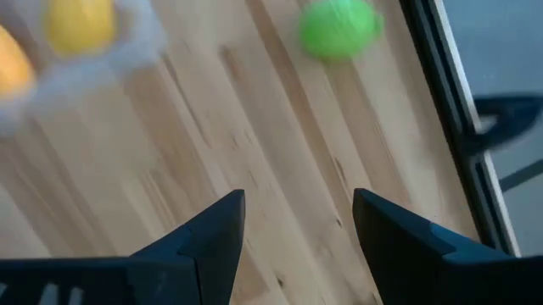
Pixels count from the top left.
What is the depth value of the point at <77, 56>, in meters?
0.234
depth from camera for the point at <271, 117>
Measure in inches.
10.7
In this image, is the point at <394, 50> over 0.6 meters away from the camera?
No
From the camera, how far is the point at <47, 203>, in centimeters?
25.3
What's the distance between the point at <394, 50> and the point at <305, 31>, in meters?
0.106
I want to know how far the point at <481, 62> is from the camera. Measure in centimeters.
29.4
